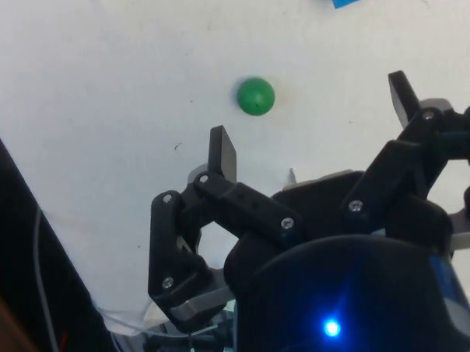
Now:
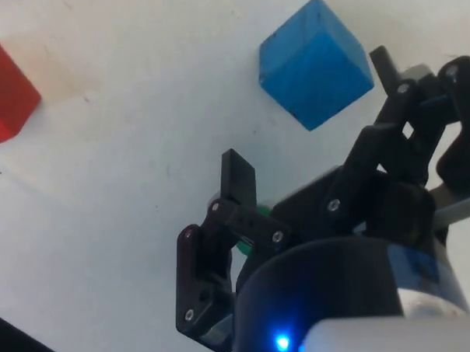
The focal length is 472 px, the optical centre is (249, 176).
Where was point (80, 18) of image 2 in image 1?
out of view
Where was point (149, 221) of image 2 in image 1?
[173, 65]
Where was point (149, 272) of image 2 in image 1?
[150, 116]
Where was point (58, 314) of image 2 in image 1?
[51, 137]
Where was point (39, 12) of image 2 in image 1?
out of view
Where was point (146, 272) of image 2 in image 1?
[148, 115]
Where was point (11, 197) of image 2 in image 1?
[76, 7]
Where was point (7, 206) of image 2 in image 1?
[68, 13]
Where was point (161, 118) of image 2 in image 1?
out of view
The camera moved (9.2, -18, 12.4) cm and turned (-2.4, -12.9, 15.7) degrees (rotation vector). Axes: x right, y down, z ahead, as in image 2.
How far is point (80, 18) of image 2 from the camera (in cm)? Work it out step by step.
Match in image 1: out of view, so can't triangulate
Depth ≈ 30.3 cm
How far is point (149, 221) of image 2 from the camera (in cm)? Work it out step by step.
Match in image 1: (173, 65)
Lens distortion: small
Without the rotation = (173, 65) rotated by (2.4, 12.9, -15.7) degrees = (249, 56)
Shift in y = 56 - 221 = -165 px
Pixels from centre = 56 - 176 = -120 px
Depth = (focal length · move down - pixels from centre · move ahead) / shift = (472 · (-18) - (-120) · 12.4) / (-165) = (-8496 - (-1488)) / (-165) = -7008 / (-165) = 42.5 cm
